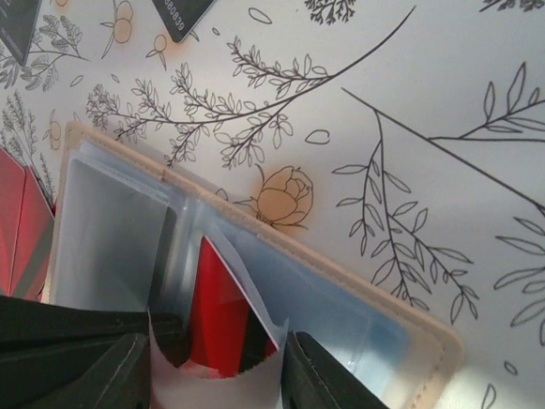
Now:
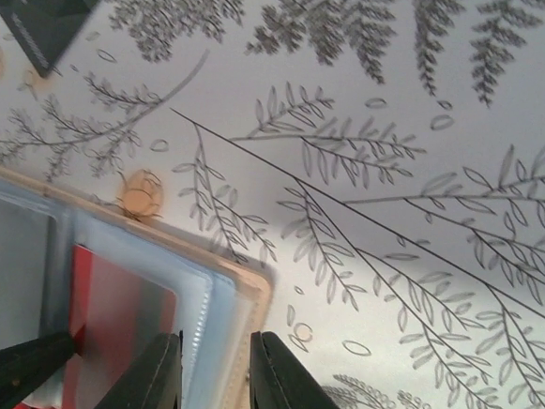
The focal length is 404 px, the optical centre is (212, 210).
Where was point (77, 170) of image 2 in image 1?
[204, 156]
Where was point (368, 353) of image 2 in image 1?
out of view
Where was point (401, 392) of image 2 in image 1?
out of view
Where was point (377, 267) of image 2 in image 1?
out of view
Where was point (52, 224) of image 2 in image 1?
[169, 216]
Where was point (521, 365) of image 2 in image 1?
out of view
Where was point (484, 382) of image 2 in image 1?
out of view
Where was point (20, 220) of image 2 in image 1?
[133, 208]
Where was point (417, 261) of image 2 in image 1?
out of view
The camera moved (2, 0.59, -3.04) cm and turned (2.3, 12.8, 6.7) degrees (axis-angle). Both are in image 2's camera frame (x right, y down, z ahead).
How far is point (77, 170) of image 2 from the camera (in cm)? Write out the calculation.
Same point in image 1: (204, 156)
Lens distortion: small
With the camera's turn undone = (204, 156) rotated by (-2.3, -12.8, -6.7) degrees = (107, 178)
Shift in x = 107 - 77 = 30 px
Pixels from centre = 107 - 212 = -105 px
Depth = (focal length × move right - pixels from centre × move ahead) / shift = (404 × 2 - (-105) × (-3.04)) / 30 = (808 - 319.2) / 30 = 488.8 / 30 = 16.3 cm
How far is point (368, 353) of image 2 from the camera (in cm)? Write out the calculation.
Same point in image 1: out of view, so can't triangulate
Depth ≈ 12.0 cm
